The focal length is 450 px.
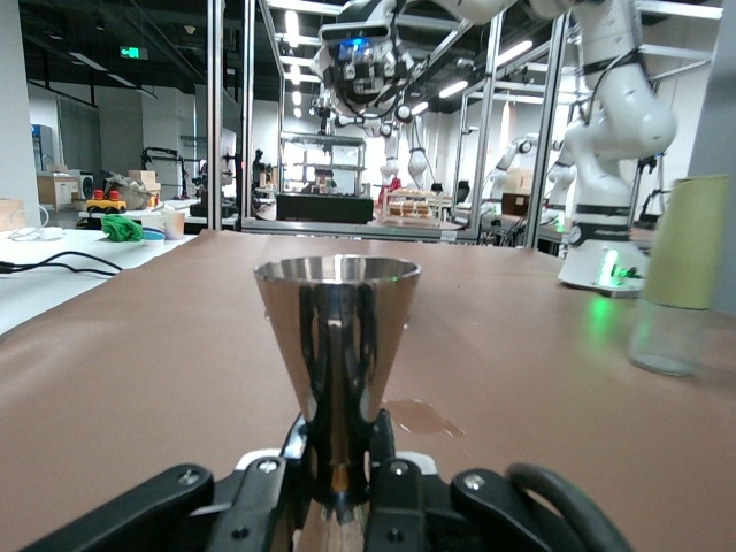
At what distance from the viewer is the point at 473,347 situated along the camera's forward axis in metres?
0.583

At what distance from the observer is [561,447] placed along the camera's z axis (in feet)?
1.198

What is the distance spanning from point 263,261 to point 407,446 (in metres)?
0.805

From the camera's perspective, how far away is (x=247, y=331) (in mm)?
590

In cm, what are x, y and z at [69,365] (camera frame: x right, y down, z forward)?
(-30.8, 8.6, 45.0)

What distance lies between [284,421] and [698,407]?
417 mm

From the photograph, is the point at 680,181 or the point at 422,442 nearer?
the point at 422,442

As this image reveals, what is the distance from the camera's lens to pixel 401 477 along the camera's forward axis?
0.115 metres

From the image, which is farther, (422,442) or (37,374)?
(37,374)

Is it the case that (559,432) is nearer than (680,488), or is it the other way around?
(680,488)

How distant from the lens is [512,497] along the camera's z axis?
0.105 meters

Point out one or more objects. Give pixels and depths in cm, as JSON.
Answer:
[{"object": "jigger", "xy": [336, 335], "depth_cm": 10.3}, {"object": "bottle", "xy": [682, 273], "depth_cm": 51.2}]

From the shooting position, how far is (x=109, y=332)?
544mm

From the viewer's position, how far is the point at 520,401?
442 millimetres

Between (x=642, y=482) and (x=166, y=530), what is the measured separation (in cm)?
34.6

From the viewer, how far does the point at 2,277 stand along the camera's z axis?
80.1 cm

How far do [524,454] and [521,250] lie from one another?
4.509ft

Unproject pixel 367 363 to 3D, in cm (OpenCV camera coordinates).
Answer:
(-0.1, 2.0, 10.9)
